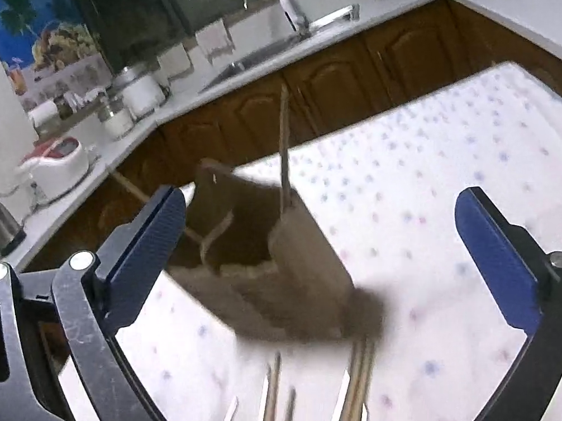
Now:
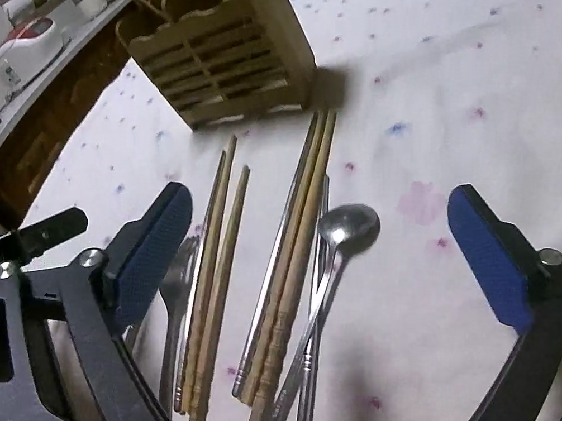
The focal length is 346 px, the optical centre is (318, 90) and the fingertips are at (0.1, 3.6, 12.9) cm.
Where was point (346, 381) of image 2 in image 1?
out of view
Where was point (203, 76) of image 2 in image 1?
[245, 305]
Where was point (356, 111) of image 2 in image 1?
[393, 346]
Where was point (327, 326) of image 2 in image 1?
out of view
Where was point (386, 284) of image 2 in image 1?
out of view
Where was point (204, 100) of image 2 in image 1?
[246, 318]
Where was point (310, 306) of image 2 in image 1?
out of view
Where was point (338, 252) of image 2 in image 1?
out of view
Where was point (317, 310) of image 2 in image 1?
out of view
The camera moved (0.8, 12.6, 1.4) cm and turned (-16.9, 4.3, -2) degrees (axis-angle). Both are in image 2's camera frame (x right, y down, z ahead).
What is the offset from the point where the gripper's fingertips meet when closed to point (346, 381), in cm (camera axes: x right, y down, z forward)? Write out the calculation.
Match in image 1: out of view, so can't triangulate
Depth by eye ≈ 12.1 cm
Right of the camera ≈ 1.3 cm
Down from the camera ≈ 13.9 cm
From the fingertips = (right, down, depth) - fingertips = (1.3, 13.9, 12.1) - (0.1, 3.6, 12.9) = (1.2, 10.3, -0.8) cm
Between the fingers? no
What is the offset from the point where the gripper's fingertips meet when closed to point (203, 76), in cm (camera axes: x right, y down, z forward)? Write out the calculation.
Match in image 1: (245, 305)
Lens distortion: too large to triangulate
Depth by eye ≈ 29.8 cm
Right of the camera ≈ -10.3 cm
Down from the camera ≈ -1.3 cm
From the fingertips = (right, down, depth) - fingertips = (-10.3, -1.3, 29.8) - (0.1, 3.6, 12.9) = (-10.4, -4.9, 16.9) cm
Between the fingers? no
